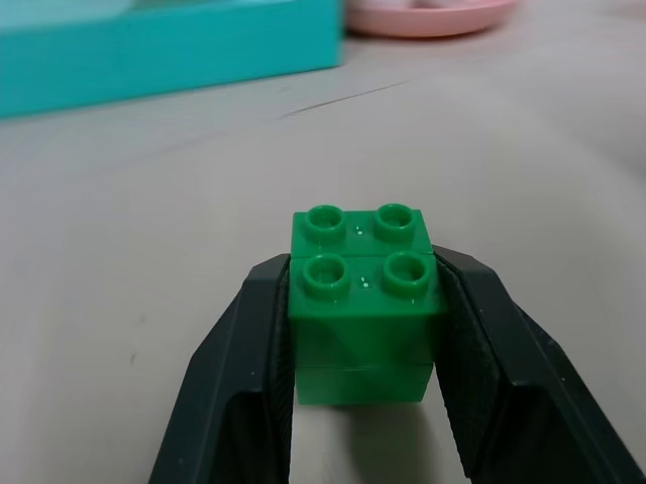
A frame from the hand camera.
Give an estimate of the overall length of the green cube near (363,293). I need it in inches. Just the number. 1.9
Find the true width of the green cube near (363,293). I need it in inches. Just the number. 1.2
